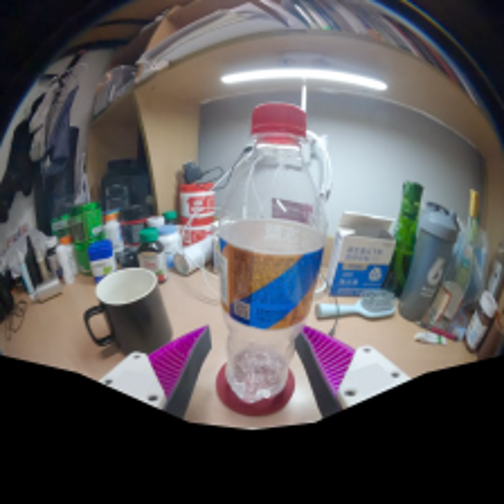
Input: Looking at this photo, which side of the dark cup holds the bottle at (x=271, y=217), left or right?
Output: right
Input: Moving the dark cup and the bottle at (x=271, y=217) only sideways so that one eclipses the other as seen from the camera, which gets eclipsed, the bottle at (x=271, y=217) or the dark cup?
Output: the dark cup
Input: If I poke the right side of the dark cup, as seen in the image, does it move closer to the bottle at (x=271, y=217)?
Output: no
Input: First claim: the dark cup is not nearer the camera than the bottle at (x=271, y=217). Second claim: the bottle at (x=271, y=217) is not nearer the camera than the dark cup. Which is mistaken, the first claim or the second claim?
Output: the second claim
